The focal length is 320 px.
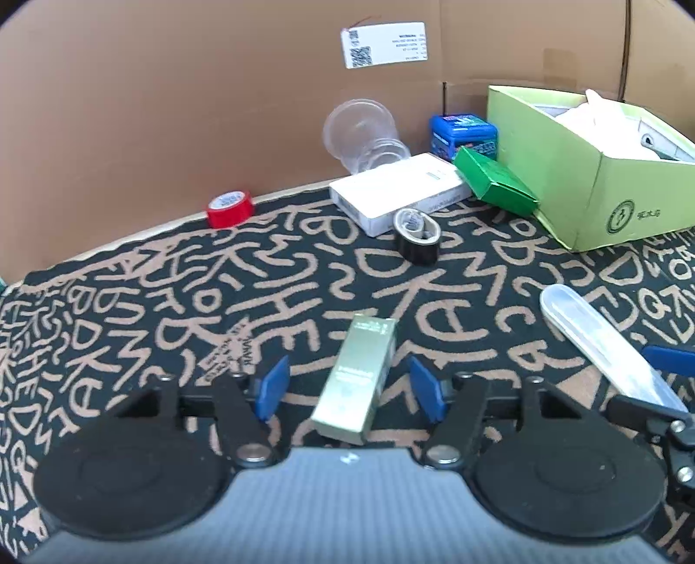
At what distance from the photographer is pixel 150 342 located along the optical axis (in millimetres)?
196

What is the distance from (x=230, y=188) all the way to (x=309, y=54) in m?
0.156

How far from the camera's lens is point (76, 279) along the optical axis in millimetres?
259

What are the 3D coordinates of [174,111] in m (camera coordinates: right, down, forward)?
(-0.161, -0.158, 0.238)

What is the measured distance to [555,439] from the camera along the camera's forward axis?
0.174ft

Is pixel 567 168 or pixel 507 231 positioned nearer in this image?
pixel 567 168

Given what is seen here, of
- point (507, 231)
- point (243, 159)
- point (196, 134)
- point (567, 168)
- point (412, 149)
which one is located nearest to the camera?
point (567, 168)

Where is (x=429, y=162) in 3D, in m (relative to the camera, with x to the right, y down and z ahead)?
(0.078, -0.115, 0.288)

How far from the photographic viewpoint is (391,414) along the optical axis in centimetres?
15.0

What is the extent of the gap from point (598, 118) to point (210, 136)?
0.411 meters

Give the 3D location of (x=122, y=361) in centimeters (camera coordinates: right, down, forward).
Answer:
(-16.1, 5.7, 18.5)

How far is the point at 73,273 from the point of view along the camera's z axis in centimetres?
26.8

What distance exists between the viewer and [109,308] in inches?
8.79

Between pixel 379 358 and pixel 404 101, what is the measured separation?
0.257m

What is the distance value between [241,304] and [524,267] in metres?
0.201

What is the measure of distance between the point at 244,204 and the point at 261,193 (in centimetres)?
4.2

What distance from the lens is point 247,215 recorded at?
0.290 m

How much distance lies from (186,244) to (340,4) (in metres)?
0.259

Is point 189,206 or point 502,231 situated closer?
point 502,231

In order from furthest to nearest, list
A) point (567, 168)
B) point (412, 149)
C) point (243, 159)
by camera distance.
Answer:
point (412, 149) > point (243, 159) > point (567, 168)

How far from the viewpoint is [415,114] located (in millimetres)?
296

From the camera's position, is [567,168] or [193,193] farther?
[193,193]

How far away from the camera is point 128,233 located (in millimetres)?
307
